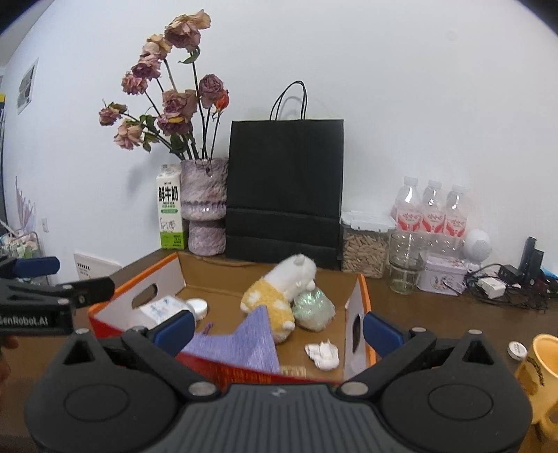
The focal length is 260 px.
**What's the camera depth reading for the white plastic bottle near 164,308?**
32.7 cm.

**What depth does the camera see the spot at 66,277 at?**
113.7 cm.

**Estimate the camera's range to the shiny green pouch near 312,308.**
34.7 cm.

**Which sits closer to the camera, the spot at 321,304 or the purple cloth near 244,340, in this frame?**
The purple cloth near 244,340.

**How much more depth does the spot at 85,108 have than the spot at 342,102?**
21.5 cm.

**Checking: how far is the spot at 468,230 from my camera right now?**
51.9 cm.

